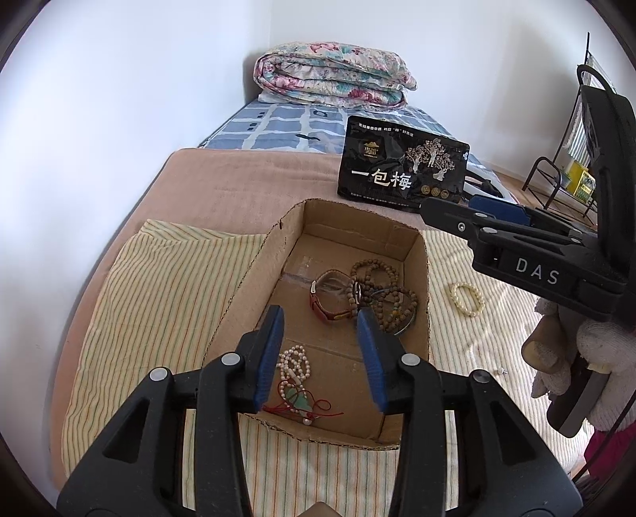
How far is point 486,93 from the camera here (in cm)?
118.7

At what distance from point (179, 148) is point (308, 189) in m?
0.375

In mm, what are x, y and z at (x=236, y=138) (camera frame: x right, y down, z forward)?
(-245, -332, 645)

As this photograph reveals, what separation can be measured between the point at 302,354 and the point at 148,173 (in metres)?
0.467

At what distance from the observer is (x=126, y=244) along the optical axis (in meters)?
0.296

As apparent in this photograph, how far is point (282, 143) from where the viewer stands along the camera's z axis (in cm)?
61.2

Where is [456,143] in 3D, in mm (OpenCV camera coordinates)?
(248, -192, 361)

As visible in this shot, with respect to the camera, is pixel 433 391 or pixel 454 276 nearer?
pixel 433 391

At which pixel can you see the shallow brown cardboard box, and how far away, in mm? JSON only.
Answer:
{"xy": [270, 273], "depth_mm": 271}

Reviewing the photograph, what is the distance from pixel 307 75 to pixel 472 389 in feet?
3.805

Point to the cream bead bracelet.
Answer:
[466, 299]

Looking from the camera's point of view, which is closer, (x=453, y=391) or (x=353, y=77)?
(x=453, y=391)

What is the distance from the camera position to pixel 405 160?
39.4 centimetres

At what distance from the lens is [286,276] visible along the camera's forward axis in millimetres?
296

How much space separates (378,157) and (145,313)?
1.379ft

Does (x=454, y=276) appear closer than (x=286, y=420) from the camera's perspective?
No

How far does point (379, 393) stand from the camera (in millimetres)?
71

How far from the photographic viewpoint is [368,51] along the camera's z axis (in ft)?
2.622

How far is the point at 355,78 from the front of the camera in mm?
889

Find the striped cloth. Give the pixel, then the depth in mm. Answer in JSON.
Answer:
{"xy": [159, 286], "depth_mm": 259}
